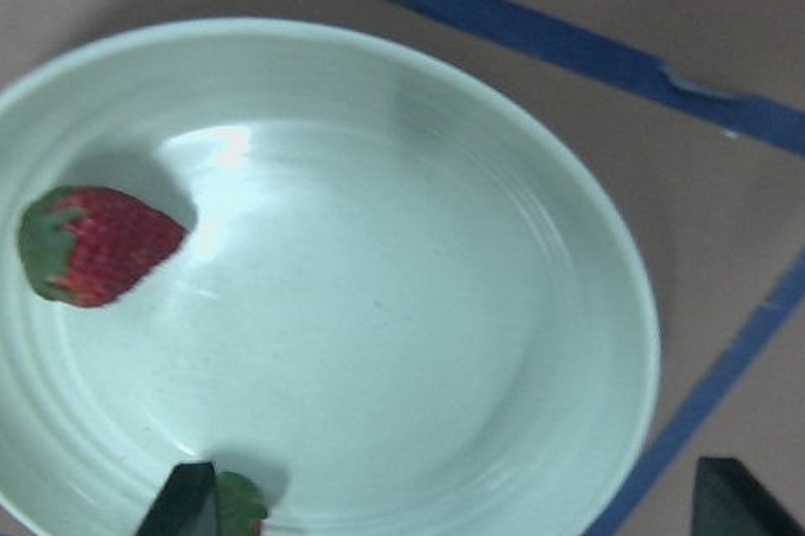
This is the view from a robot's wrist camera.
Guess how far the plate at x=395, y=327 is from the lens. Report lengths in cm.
about 22.1 cm
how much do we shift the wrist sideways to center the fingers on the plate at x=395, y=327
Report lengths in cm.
left: 1.3 cm
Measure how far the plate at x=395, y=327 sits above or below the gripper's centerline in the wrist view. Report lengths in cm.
up: 1.3 cm
